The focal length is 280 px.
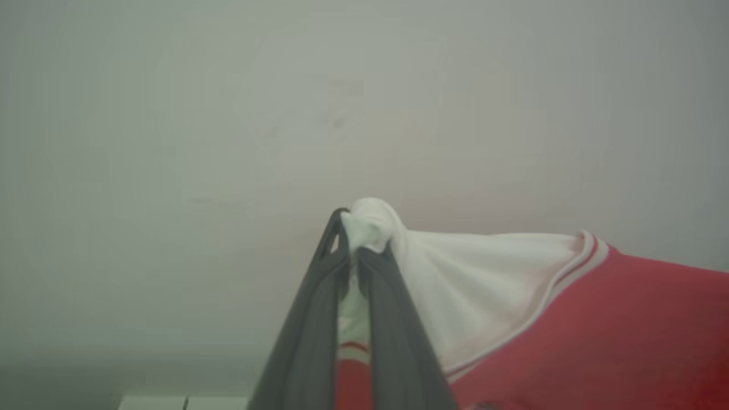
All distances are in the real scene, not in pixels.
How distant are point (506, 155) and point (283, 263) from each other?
26.3 cm

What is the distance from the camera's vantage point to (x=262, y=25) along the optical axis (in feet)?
0.74

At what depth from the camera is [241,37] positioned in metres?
0.23

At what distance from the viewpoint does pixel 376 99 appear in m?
0.25

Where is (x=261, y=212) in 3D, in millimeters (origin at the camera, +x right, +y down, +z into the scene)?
(-105, 19, 290)

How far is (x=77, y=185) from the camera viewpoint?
0.886 ft

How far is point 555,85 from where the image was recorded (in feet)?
0.90

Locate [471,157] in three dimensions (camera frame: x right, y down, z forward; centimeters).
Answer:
(10.7, -3.6, 27.4)

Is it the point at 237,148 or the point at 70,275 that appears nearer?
the point at 237,148

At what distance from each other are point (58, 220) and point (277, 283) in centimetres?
24.5

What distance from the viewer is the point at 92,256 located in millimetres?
307

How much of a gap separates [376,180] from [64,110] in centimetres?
29.4

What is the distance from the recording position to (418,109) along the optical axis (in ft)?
0.83

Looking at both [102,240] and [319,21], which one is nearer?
[319,21]

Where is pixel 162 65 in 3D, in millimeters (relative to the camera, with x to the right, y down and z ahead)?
(-168, -108, 228)

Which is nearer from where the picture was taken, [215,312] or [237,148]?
[237,148]

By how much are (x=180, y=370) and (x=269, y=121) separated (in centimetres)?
37.1

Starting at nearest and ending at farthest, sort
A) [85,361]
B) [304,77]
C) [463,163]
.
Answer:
1. [304,77]
2. [463,163]
3. [85,361]

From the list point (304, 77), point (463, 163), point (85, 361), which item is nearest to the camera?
point (304, 77)

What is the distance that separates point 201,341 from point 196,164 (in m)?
0.25

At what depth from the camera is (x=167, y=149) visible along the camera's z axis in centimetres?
25.9

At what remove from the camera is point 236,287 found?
33.1 centimetres

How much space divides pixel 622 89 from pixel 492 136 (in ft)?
0.52
